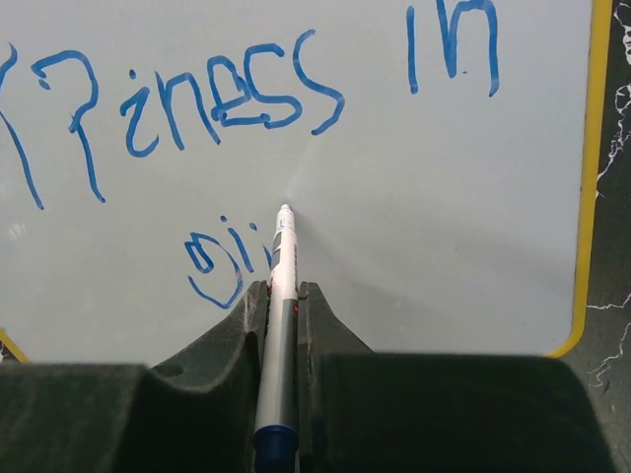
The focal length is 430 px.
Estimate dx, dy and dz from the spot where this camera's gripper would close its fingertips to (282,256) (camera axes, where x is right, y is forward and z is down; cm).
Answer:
(-0.1, 0.7, -1.2)

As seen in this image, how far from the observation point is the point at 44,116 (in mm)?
190

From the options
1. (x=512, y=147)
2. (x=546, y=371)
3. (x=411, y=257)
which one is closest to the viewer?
(x=546, y=371)

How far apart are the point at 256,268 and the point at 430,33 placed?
134 mm

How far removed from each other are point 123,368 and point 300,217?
172 millimetres

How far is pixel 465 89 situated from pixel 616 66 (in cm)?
25.7

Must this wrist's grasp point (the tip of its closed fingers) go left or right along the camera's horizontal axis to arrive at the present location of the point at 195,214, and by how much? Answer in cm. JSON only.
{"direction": "left", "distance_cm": 4.8}

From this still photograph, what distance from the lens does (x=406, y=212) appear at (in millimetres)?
197

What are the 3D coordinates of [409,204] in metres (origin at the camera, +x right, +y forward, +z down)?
(0.042, 0.194, -0.014)

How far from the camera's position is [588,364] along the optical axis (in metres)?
0.258

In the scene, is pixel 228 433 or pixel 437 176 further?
pixel 437 176

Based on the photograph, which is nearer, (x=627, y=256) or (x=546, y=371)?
(x=546, y=371)

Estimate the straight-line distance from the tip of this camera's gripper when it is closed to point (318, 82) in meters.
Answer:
0.085

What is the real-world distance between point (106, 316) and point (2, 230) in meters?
0.073

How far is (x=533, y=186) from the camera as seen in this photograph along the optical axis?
184mm

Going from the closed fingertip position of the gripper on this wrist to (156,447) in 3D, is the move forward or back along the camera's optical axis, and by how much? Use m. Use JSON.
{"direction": "back", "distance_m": 0.113}

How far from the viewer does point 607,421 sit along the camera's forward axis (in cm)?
24.4

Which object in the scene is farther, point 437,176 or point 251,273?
point 251,273

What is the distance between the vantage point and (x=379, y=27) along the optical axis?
159mm

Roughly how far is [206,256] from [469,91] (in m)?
0.145

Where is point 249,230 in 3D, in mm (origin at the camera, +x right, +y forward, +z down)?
(-32, 210, -3)

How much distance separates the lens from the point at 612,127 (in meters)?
0.317

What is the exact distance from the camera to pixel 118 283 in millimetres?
237

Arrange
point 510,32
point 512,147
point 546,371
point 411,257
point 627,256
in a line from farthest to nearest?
point 627,256 > point 411,257 > point 512,147 > point 510,32 > point 546,371

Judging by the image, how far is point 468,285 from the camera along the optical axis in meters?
0.215

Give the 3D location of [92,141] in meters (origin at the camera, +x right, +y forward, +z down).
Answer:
(-0.103, 0.194, -0.044)

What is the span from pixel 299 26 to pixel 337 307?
0.138m
